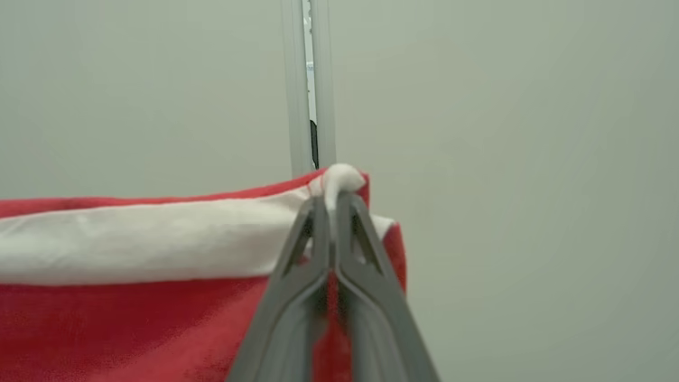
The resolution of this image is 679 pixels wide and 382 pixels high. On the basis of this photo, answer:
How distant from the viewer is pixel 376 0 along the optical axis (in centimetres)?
75.0

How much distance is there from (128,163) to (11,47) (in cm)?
32.2

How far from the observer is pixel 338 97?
2.528 feet

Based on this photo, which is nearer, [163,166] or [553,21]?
[553,21]

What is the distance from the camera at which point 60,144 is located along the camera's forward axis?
80.7 cm

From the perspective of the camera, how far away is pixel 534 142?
74.4 centimetres

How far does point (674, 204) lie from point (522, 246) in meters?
0.241

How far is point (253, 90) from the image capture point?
2.502 feet

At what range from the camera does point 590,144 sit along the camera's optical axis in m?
0.734

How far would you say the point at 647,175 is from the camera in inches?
28.55

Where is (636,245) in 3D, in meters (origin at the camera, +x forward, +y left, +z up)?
(0.733, -0.472, -0.086)

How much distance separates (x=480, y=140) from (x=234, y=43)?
0.450m

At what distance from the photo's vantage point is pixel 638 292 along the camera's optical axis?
735 millimetres

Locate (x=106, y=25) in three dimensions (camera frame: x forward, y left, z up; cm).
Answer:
(77.1, 42.1, 29.9)

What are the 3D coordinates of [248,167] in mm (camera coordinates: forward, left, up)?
(779, 159, 41)

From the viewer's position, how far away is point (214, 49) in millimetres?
760

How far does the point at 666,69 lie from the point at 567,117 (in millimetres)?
166

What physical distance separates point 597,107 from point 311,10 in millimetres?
493

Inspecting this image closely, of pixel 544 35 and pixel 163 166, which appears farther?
pixel 163 166

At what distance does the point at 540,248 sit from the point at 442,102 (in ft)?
0.946
